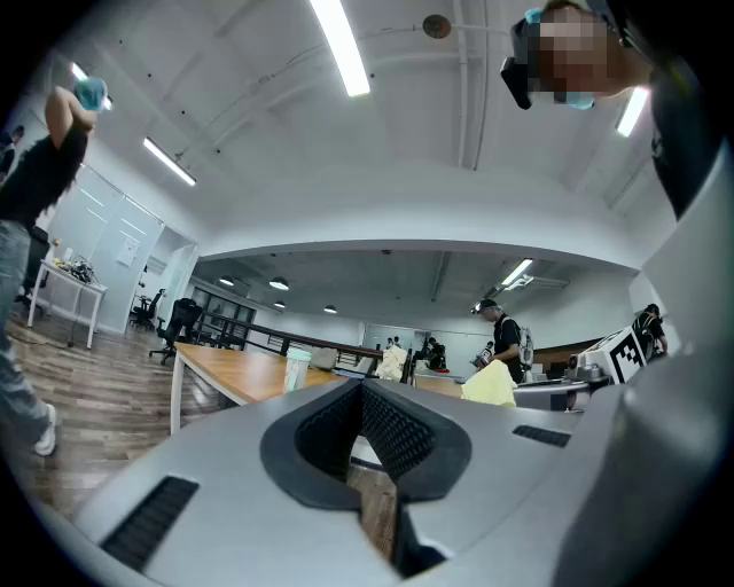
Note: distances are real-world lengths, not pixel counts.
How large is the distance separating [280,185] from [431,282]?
4580 millimetres

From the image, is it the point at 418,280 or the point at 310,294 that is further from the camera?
the point at 310,294

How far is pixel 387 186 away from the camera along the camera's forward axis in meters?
2.098

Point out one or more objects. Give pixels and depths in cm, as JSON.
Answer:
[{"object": "cup", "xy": [296, 370], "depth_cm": 56.0}]

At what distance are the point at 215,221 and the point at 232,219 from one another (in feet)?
1.863

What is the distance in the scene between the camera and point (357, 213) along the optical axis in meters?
2.066

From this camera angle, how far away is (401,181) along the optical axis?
2054 mm

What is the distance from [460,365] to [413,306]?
2.612 meters

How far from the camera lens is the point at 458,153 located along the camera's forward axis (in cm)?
183.7

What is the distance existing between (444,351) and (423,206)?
485.3cm

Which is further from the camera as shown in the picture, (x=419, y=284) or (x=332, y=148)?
(x=419, y=284)

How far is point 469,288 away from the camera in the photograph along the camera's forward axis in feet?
15.706

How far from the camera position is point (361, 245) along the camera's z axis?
199.0 centimetres

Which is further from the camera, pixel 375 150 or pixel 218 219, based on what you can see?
pixel 218 219

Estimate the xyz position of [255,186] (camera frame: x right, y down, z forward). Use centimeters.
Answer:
(-228.1, -225.6, 292.0)

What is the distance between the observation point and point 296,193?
2.596 metres

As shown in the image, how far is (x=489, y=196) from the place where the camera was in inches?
65.04

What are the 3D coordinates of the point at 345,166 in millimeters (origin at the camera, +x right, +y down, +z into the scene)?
(-296, -2057, 2416)
